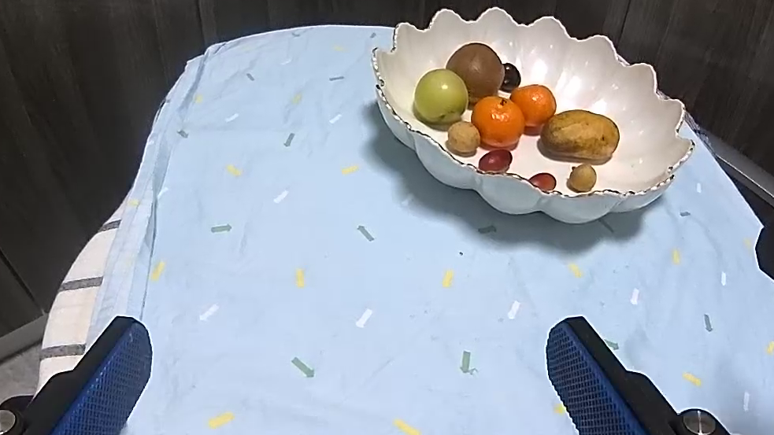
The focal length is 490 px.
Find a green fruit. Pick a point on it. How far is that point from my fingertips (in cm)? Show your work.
Where the fingertips would meet: at (347, 310), depth ≈ 13.1 cm
Green fruit: at (439, 94), depth ≈ 39.8 cm
Ahead = object depth − fingertip depth = 39.8 − 13.1 = 26.7 cm
Right of the fingertips ≈ 7.7 cm
Down from the fingertips ≈ -11.1 cm
Total distance = √(ahead² + right² + down²) = √(26.7² + 7.7² + (-11.1)²) = 29.9 cm
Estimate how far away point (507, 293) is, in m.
0.301
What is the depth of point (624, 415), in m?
0.069
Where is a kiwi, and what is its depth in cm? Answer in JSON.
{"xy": [474, 61], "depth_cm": 42.4}
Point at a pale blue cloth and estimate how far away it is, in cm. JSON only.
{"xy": [316, 293], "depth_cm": 29.9}
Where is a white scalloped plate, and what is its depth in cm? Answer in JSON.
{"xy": [583, 72], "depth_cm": 45.1}
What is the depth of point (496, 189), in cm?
30.0
